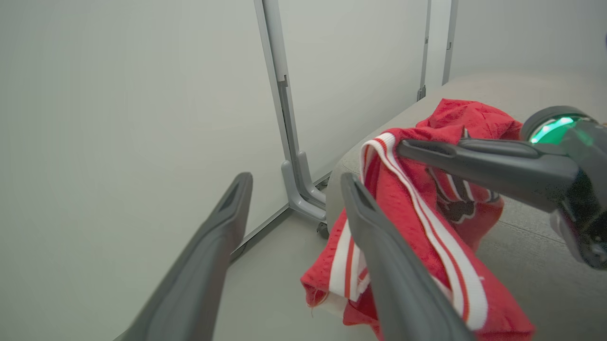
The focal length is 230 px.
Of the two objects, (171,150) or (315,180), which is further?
(315,180)

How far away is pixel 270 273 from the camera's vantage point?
68.4 cm

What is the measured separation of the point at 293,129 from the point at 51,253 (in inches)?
24.60

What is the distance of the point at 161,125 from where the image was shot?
47.6cm

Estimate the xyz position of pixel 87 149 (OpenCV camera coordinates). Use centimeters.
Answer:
(-38.4, -2.4, 39.8)

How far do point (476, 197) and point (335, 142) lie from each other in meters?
0.816

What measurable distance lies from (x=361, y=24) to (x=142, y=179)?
877 mm

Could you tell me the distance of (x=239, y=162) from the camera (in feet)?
2.097

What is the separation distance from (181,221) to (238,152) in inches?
8.76

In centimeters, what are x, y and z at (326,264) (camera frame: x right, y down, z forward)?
(1.3, 5.9, 13.5)

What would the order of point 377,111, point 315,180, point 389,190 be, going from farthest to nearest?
point 377,111 → point 315,180 → point 389,190

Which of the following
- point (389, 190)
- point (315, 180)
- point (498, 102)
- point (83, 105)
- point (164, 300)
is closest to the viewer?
point (164, 300)

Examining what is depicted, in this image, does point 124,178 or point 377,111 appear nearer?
point 124,178

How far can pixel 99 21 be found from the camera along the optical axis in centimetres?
36.7

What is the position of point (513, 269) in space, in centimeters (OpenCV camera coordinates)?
(28.8, 14.6, 30.2)

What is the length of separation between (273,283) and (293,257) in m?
0.100

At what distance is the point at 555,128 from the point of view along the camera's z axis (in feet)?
0.471

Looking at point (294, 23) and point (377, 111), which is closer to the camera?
point (294, 23)

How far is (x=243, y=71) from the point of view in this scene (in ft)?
1.908

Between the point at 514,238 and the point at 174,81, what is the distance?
64.1 centimetres

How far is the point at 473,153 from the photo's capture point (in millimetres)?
119

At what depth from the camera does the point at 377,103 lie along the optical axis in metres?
1.110

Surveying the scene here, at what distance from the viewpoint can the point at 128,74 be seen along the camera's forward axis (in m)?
0.415
